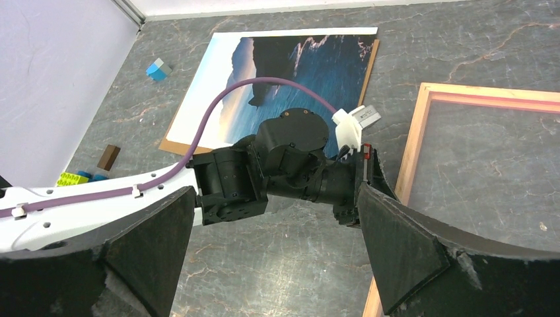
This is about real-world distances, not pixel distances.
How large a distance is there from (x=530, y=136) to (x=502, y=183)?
78mm

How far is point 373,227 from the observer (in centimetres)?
12.3

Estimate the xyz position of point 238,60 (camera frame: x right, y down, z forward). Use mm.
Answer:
(-90, -224, 644)

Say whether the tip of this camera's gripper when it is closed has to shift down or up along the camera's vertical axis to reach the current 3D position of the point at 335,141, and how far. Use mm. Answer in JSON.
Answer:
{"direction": "up", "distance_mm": 47}

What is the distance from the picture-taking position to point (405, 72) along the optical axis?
1.607 ft

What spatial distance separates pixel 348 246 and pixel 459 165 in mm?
196

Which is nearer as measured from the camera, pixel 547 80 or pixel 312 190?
pixel 312 190

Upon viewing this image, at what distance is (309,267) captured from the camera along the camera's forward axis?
0.43 m

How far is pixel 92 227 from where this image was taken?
264mm

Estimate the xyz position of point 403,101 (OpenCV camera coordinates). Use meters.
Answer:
(0.207, -0.096, 0.471)

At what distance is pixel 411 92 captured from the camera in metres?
0.47

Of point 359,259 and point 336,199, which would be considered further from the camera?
point 359,259

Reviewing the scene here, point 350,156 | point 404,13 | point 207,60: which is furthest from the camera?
point 207,60

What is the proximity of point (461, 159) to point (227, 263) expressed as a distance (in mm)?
395

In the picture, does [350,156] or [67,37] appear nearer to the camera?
[350,156]

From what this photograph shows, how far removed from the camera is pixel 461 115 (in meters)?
0.43

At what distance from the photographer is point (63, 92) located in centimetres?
76.8

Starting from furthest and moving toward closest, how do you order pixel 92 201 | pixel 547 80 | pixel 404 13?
pixel 404 13 > pixel 547 80 > pixel 92 201

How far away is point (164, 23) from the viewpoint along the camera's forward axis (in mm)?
820

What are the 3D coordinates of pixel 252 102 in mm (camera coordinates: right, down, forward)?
(-53, -117, 583)

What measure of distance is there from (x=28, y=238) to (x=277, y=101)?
0.42 metres

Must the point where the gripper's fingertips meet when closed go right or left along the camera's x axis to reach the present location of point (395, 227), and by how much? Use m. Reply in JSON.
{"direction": "right", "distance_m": 0.043}

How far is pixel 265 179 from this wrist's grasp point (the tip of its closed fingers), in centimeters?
16.6

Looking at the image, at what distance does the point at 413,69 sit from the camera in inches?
19.15

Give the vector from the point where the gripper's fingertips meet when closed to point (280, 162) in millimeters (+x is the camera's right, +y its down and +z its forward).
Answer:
(3, -14, 147)

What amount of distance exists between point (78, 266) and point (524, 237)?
1.498 feet

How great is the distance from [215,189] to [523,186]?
0.39 m
